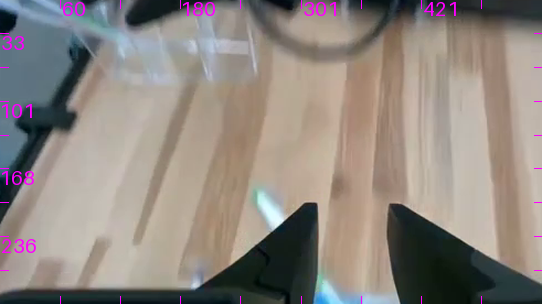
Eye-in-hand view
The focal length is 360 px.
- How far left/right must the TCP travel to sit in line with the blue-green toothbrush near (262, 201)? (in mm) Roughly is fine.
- 68 mm left, roughly.
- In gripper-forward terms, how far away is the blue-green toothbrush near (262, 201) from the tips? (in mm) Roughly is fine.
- 230 mm more.
